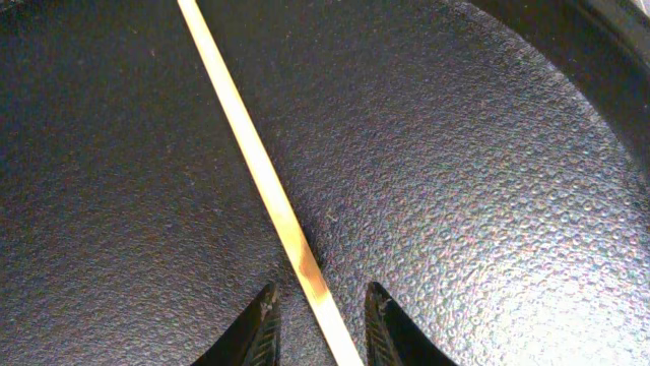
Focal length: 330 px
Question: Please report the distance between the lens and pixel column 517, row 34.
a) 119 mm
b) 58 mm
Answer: a)

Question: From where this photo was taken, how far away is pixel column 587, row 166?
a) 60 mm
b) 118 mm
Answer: b)

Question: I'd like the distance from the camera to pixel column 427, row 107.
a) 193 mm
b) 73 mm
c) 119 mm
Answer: c)

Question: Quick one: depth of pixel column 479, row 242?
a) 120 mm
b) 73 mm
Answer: a)

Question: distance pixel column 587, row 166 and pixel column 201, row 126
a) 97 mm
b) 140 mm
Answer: b)

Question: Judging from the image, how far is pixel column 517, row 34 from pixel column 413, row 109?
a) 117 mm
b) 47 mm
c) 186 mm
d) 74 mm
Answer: b)

